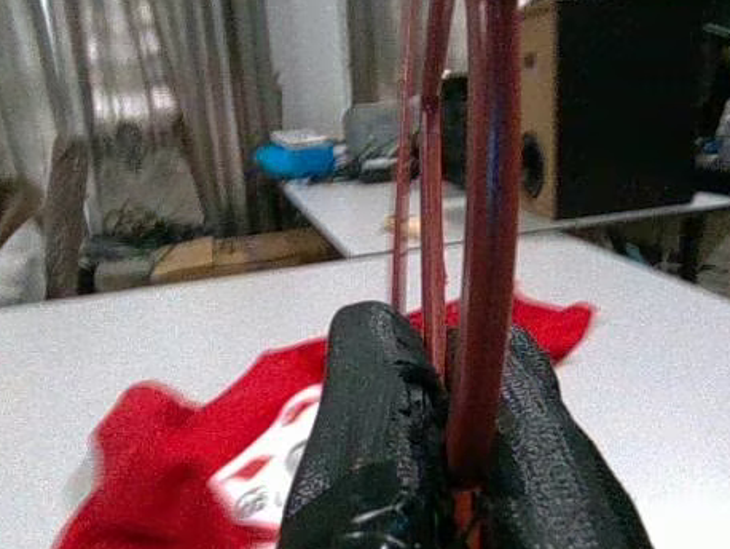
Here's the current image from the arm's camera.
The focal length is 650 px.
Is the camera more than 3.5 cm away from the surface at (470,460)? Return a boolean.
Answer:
true
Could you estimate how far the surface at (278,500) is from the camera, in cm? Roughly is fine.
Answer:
approx. 35 cm
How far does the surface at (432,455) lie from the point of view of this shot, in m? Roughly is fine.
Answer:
approx. 0.06 m
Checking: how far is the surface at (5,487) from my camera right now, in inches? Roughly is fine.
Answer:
approx. 18 in
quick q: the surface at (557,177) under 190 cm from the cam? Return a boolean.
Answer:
true
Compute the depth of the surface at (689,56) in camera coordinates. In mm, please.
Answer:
approx. 978 mm
